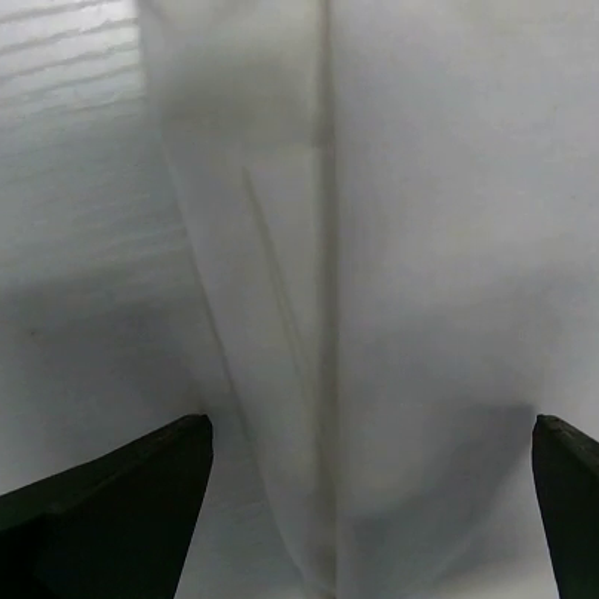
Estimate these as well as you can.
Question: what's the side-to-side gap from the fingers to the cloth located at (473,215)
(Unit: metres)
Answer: right: 0.028 metres

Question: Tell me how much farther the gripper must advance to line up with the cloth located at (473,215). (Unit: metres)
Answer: ~0.045 metres

